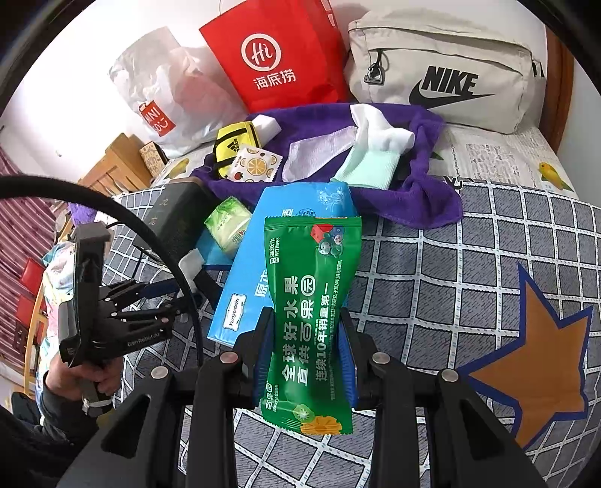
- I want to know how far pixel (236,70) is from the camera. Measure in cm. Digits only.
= 34.2
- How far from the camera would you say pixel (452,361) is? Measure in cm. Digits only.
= 13.9
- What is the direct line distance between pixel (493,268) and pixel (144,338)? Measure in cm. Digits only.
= 32.0
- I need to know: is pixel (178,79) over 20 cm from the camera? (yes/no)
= Yes.
